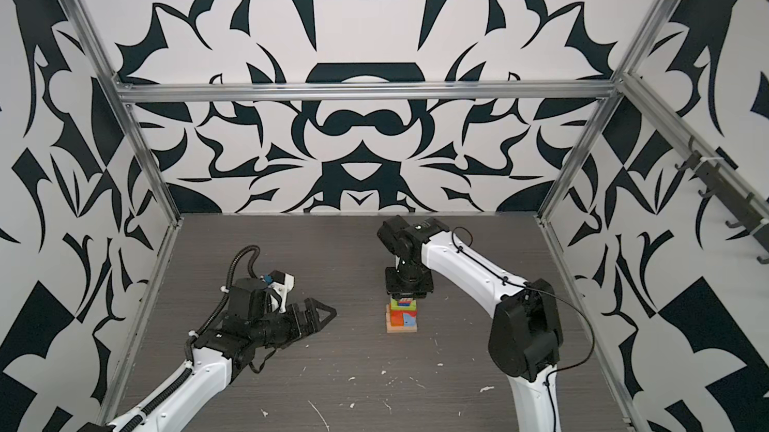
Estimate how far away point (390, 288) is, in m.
0.852
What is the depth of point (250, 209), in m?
1.265
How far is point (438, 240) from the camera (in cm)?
68.2
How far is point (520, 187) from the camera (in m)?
1.213
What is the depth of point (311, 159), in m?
1.134
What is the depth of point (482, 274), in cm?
60.4
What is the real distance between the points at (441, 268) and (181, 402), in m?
0.442
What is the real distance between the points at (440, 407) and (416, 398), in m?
0.056
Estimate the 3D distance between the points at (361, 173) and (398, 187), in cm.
12.7
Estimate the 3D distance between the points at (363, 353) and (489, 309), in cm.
42.6
